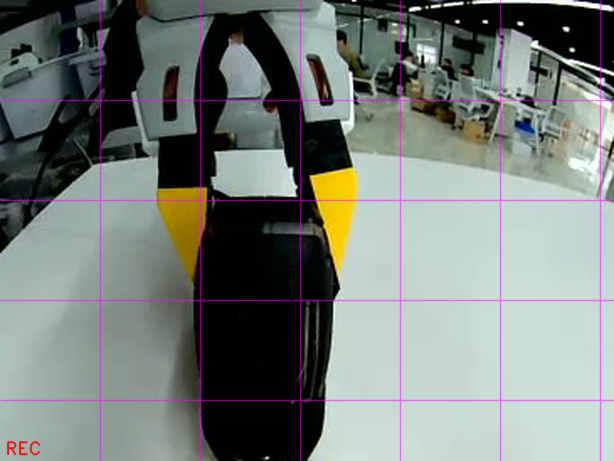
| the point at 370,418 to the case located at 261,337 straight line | 7.9 centimeters |
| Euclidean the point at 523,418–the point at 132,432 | 19.2 centimeters |
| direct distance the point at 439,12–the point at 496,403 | 652.3 centimeters |
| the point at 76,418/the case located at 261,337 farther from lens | the point at 76,418 |
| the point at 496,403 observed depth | 15.0 centimeters |
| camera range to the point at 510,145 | 396.5 centimeters |
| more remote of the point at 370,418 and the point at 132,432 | the point at 370,418 |
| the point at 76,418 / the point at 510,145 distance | 487.1 centimeters |
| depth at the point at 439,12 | 493.4 centimeters |
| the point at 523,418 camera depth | 14.0 centimeters |
